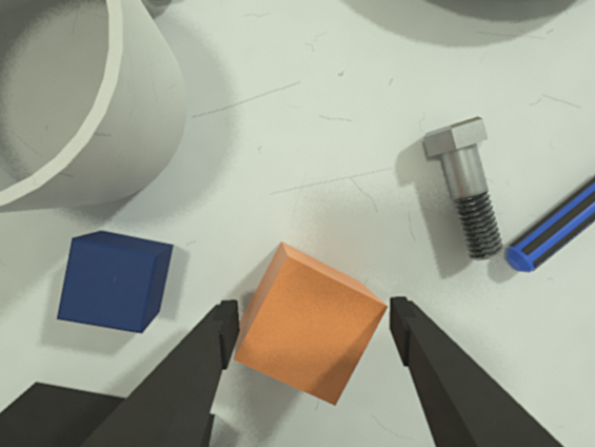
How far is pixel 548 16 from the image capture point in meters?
0.195

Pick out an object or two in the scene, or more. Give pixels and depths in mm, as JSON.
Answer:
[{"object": "cube", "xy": [114, 280], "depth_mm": 156}, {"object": "block", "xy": [308, 325], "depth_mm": 152}, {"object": "bolt", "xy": [468, 185], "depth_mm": 178}, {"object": "mug", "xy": [57, 86], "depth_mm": 174}, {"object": "screwdriver", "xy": [576, 214], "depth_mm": 189}]

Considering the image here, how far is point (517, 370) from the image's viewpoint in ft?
0.686

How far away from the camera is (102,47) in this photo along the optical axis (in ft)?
0.572

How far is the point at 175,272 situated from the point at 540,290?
0.180 meters

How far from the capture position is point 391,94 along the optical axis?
0.191 metres

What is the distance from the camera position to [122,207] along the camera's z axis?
184 millimetres

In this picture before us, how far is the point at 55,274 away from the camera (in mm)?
184

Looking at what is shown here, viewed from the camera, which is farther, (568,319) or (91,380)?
(568,319)

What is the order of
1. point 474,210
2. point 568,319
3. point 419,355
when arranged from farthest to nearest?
point 568,319 > point 474,210 > point 419,355

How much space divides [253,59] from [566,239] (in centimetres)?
16.5

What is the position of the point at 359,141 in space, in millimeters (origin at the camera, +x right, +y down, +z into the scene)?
(29, -38, 192)

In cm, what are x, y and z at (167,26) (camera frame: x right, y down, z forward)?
(-5.5, -8.4, 18.0)

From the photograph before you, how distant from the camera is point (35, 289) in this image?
18.4cm

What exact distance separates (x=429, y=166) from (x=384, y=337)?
86mm

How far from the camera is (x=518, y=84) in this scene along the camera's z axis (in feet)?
0.645

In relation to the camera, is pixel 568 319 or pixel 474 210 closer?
pixel 474 210

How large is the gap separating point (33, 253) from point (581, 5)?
27.8 cm
